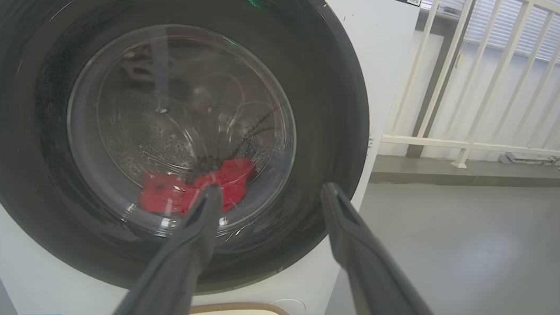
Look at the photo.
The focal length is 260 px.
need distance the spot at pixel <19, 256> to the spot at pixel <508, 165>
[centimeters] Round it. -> The spot at pixel <19, 256> and the spot at pixel <508, 165> sit about 245 centimeters from each other.
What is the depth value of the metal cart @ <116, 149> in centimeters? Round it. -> I can't see the metal cart here.
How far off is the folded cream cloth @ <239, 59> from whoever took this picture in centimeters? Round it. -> I can't spot any folded cream cloth.
